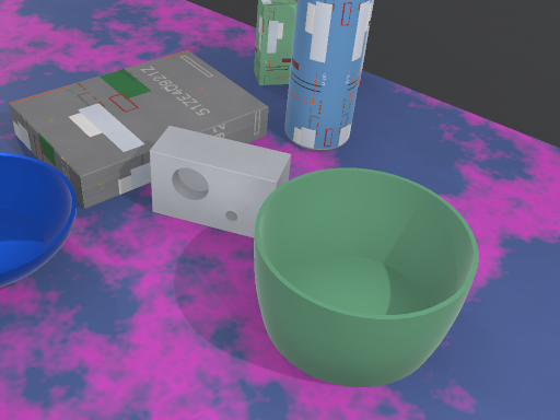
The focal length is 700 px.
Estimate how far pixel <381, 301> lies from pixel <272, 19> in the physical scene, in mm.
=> ~275 mm
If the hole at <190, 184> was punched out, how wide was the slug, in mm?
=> ~26 mm
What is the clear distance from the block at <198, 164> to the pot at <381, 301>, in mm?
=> ~17 mm
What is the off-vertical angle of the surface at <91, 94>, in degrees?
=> ~90 degrees
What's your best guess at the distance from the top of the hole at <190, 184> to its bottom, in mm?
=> ~10 mm
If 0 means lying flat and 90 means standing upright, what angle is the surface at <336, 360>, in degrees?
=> ~81 degrees
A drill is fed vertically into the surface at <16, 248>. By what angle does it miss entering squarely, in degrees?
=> ~0 degrees
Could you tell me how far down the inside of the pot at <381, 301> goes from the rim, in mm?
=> ~63 mm
